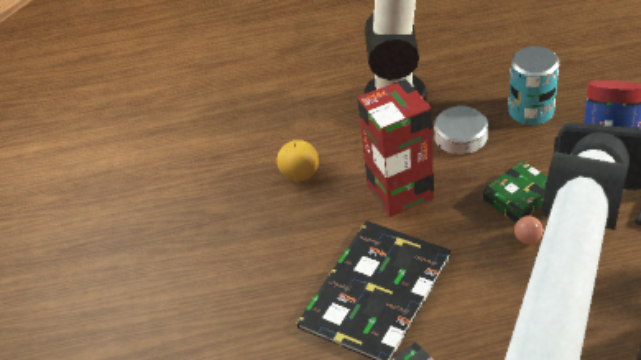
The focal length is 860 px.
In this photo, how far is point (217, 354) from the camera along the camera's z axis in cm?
115.3

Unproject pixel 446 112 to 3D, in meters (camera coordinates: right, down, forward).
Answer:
(0.204, -0.109, 1.380)

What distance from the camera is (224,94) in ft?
5.029

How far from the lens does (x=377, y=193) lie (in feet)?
4.255

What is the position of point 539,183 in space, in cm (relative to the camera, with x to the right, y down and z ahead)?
(32.6, 0.5, 125.9)

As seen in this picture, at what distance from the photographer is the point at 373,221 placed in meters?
1.284

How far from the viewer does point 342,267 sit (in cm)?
121.6

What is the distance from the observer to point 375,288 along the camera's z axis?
118.3 centimetres

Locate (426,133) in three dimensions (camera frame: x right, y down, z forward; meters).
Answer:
(0.150, -0.064, 1.200)

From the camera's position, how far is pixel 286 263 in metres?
1.247

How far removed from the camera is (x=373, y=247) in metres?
1.235

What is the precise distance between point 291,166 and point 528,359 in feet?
2.731

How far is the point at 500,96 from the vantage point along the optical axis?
144.5 centimetres
